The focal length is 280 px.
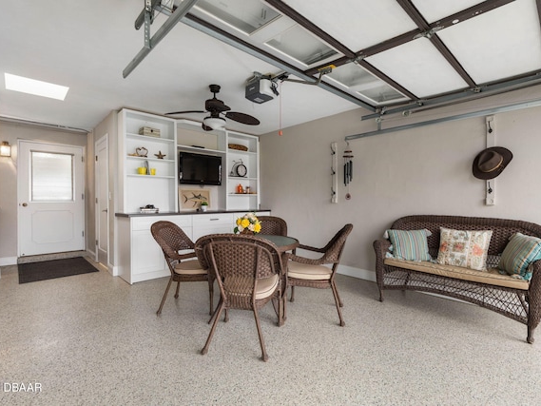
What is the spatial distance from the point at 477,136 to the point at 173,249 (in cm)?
369

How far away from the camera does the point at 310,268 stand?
2.79 m

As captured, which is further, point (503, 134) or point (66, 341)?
point (503, 134)

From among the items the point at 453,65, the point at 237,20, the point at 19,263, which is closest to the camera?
the point at 237,20

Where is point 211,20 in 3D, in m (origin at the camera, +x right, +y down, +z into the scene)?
(-0.43, -1.33, 2.01)

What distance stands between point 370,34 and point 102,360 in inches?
124

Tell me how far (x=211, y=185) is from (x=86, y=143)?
2.81 metres

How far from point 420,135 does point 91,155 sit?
575cm

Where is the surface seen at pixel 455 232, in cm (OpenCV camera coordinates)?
(204, 32, 305)

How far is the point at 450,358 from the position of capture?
2.10 meters

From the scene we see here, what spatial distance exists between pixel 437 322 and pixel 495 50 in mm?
2471

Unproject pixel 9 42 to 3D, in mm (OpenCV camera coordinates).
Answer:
(-2256, -1387, 2381)

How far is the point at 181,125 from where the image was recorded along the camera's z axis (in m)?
4.90

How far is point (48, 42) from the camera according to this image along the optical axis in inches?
94.0

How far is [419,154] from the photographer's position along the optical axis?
3.61 metres

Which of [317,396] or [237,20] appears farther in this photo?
[237,20]

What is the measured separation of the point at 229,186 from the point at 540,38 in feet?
15.2

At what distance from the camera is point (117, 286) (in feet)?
12.2

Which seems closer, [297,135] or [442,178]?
[442,178]

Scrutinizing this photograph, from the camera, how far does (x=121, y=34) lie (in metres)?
2.28

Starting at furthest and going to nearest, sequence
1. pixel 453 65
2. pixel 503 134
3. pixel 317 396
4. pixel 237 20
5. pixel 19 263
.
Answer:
pixel 19 263
pixel 503 134
pixel 453 65
pixel 237 20
pixel 317 396

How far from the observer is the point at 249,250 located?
6.56 ft

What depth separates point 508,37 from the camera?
2110 mm
